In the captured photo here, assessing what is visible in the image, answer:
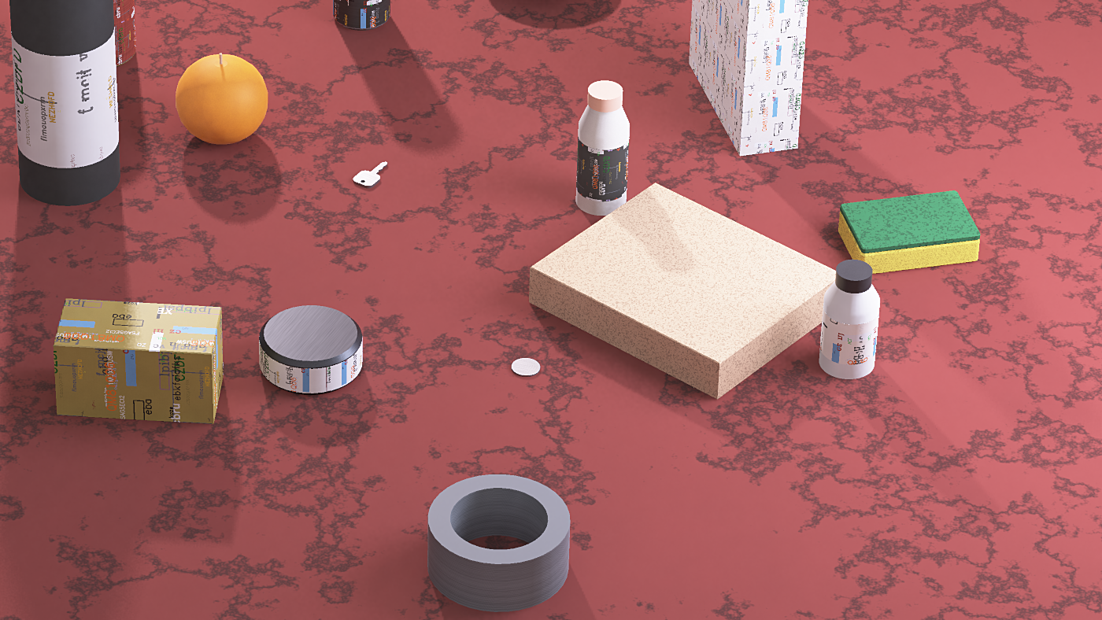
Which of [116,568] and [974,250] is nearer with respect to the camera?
[116,568]

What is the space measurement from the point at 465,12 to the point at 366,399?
60.0cm

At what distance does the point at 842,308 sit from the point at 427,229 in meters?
0.40

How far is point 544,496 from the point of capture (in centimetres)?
335.0

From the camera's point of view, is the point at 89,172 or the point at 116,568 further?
the point at 89,172

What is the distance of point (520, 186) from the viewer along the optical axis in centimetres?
377.6

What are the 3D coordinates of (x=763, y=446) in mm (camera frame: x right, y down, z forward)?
(172, 111, 3487)

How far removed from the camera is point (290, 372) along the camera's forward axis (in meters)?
3.51

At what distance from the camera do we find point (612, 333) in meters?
3.58

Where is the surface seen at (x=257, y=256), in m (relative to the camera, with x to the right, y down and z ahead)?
(-0.251, -0.046, 3.682)

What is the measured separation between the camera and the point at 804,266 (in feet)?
11.89

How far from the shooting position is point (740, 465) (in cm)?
346.6

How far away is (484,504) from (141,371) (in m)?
0.31

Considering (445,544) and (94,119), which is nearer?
(445,544)

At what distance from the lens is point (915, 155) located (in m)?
3.83

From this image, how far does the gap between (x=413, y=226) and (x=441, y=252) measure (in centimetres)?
4.5

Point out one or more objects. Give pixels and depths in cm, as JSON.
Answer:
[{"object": "coin", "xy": [525, 367], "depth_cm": 356.0}, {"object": "can", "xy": [310, 350], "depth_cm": 351.7}]

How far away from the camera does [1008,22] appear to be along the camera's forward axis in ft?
13.17
